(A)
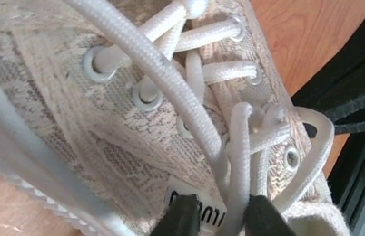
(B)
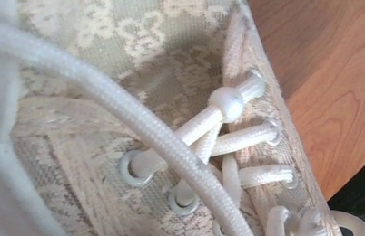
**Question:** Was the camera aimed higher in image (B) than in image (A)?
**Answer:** Yes

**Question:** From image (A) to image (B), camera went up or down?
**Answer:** Up

